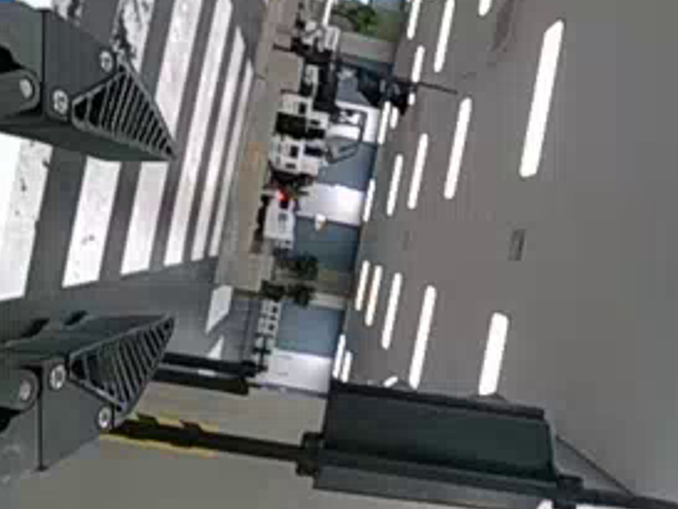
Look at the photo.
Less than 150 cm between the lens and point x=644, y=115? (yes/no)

no

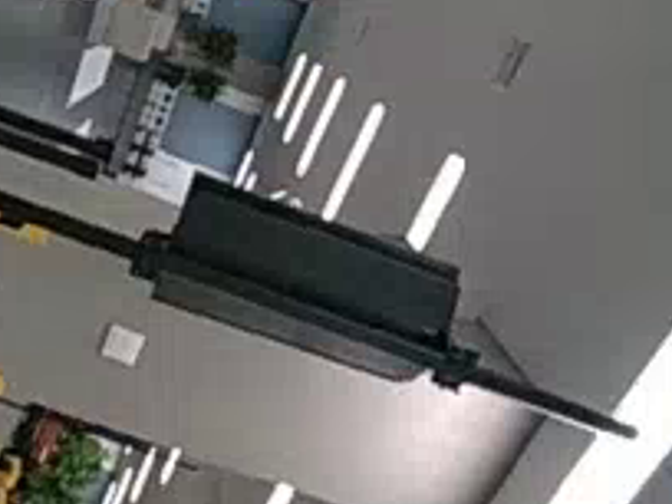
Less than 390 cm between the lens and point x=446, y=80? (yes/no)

no

